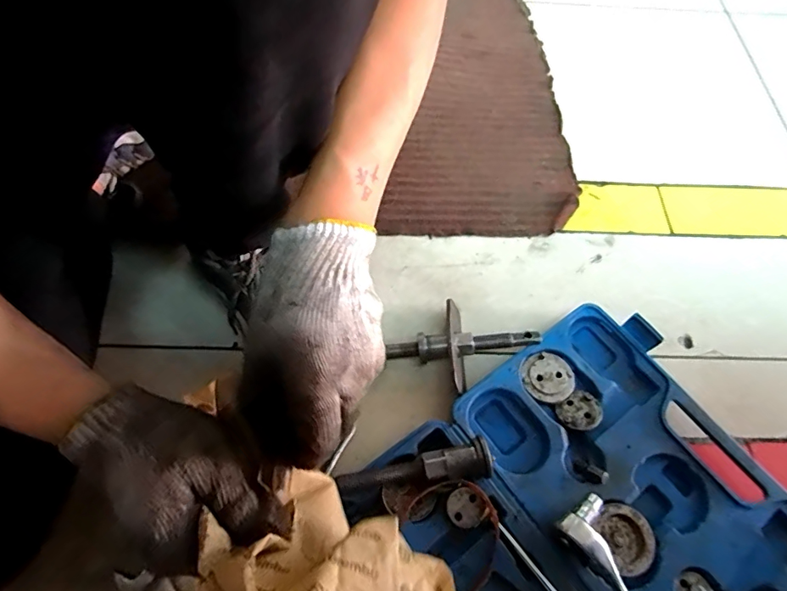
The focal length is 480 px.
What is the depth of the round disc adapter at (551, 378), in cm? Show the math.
Endpoints: (521, 377), (575, 377)
Actual span ≈ 5.3 cm
Apparent span = 575 − 521 = 54 px
Distance from the camera = focal length × actual span ÷ apparent span = 480 × 5.3 ÷ 54 = 47.1 cm
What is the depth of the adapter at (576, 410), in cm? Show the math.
Endpoints: (563, 425), (597, 399)
Actual span ≈ 4.0 cm
Apparent span = √((597 − 563)² + (425 − 399)²) = 43 px
Distance from the camera = focal length × actual span ÷ apparent span = 480 × 4.0 ÷ 43 = 44.7 cm
